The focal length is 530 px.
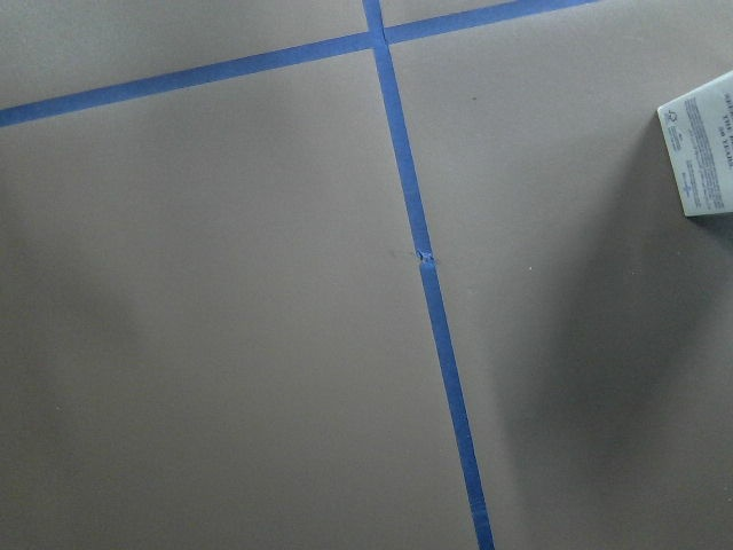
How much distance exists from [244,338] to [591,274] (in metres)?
0.215

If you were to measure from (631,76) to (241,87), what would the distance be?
0.234m

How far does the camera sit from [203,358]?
0.320 m

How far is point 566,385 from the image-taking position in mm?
330

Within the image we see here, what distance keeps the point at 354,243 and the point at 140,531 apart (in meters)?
0.218

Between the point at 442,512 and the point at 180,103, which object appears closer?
the point at 180,103

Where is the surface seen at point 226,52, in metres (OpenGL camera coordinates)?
(-0.082, 0.132, -0.310)

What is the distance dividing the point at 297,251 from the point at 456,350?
114mm

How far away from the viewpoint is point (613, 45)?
1.049ft

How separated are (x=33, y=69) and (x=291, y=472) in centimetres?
28.1

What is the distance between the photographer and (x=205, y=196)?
1.032ft

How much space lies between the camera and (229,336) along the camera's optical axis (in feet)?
1.049

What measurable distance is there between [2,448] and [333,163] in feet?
0.857

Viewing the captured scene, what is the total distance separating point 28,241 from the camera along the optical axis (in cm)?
31.1

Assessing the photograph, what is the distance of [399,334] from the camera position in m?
0.324

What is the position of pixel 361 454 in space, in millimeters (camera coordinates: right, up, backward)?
(-3, -108, -327)

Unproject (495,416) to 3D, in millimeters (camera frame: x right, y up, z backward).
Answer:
(79, -86, -329)

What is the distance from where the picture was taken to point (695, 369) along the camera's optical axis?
33.3 cm

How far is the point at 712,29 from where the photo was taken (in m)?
0.322
